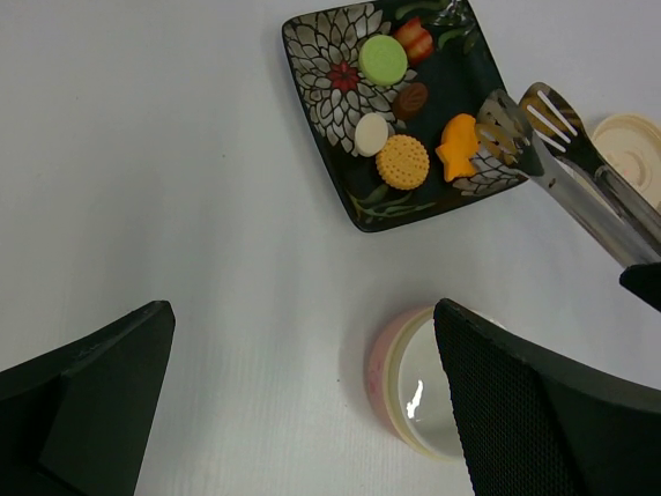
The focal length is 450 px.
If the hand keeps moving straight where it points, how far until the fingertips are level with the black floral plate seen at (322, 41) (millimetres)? 301 mm.
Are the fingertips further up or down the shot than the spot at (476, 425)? The fingertips are further up in the shot.
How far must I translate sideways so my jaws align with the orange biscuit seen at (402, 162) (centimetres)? 8.5 cm to the right, more or less.
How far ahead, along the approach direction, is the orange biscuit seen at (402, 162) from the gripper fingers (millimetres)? Roughly 221 mm.
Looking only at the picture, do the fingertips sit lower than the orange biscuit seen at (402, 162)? Yes.
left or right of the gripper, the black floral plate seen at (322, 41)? Right, that's it.
